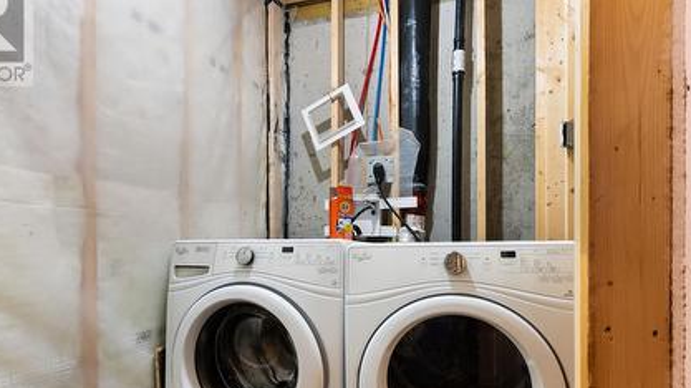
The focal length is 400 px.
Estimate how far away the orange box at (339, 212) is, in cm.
166.5
